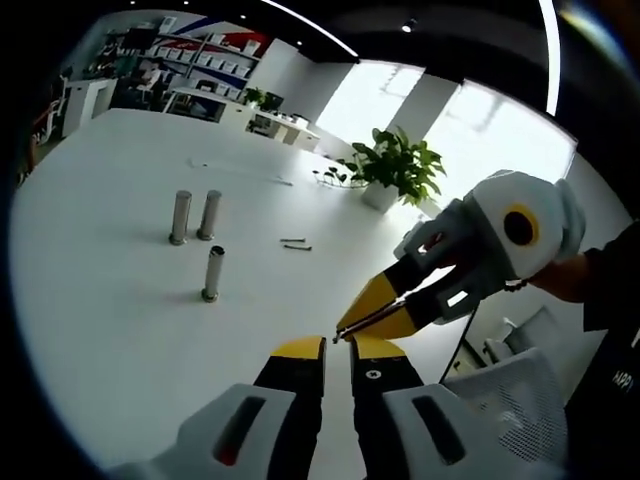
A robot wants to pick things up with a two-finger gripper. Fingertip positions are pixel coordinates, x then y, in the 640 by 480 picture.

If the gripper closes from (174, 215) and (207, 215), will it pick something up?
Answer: No

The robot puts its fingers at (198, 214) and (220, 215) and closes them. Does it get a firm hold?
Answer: Yes

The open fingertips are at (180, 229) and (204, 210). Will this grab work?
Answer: No

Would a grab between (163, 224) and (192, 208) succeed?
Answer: Yes

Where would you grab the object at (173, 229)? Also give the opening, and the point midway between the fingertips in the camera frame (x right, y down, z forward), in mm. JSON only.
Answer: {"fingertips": [[164, 214], [196, 219]], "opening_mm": 41, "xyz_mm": [-177, -31, 199]}

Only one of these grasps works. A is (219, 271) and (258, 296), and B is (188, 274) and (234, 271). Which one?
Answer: B

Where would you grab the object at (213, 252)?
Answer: [[195, 269], [230, 278]]

